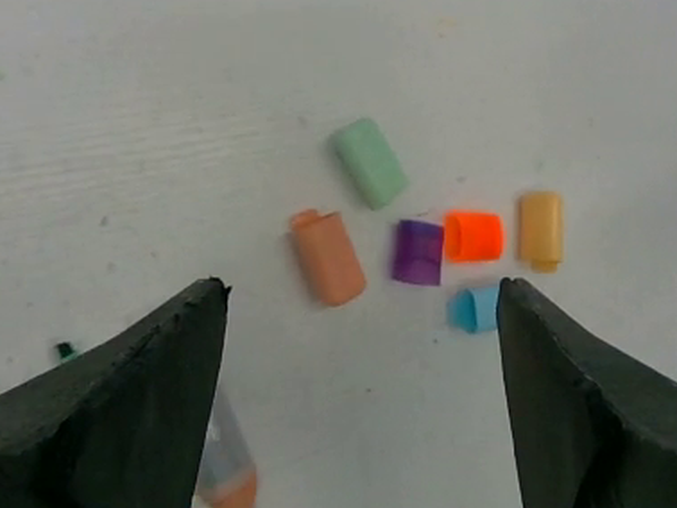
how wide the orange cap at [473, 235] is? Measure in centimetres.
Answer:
3 centimeters
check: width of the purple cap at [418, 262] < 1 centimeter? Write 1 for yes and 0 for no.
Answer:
0
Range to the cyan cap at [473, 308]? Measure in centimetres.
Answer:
36 centimeters
